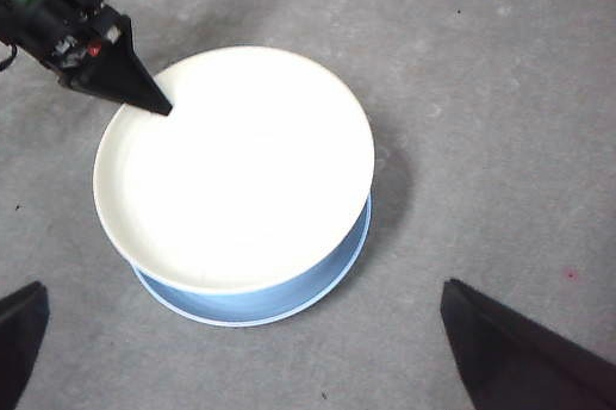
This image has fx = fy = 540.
How much further along its pointing direction must the tool tip go to reach the level of the white plate at 235,171 in centimetres?
Answer: Approximately 26.2 centimeters.
Quick one: lateral offset from the jaws to the white plate at 235,171 in centimetres?
Answer: Left by 0.7 centimeters.
